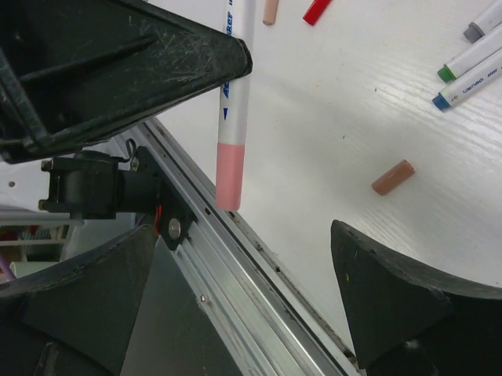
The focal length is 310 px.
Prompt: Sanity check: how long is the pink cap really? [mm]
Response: 30 millimetres, roughly.

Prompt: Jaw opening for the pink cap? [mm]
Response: Around 11 millimetres across.

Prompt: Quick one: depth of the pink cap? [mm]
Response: About 135 millimetres.

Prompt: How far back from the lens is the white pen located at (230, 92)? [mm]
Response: 130 millimetres or so.

